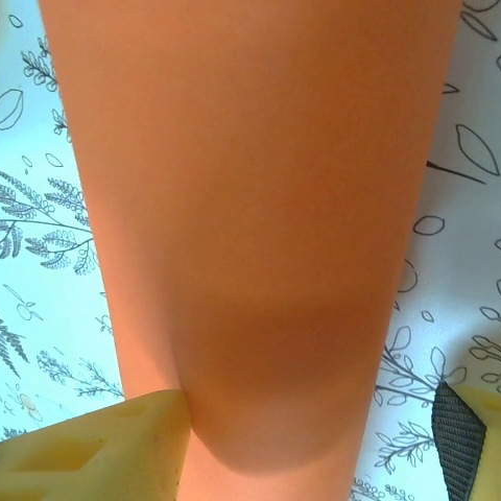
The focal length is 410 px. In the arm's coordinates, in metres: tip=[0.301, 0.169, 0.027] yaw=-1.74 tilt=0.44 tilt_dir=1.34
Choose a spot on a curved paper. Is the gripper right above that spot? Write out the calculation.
Curved paper: pixel (254, 188)
Where the gripper would land: (314, 405)
Offset right in the picture ≈ -0.005 m
Offset up in the picture ≈ 0.054 m
Picture right, in the arm's axes = (cos(yaw), sin(yaw)) = (cos(-1.74), sin(-1.74)) = (-0.168, -0.986)
Picture up, in the arm's axes = (-sin(yaw), cos(yaw)) = (0.986, -0.168)
Move = offset right · picture right + offset up · picture up = -0.005 · (-0.168, -0.986) + 0.054 · (0.986, -0.168) = (0.054, -0.004) m
Goal = tip + move = (0.301, 0.169) + (0.054, -0.004) = (0.355, 0.165) m
Length of the move = √(0.054² + (-0.004)²) = 0.054 m
Lined up (within 0.02 m)? 0.054 ≥ 0.02, so no
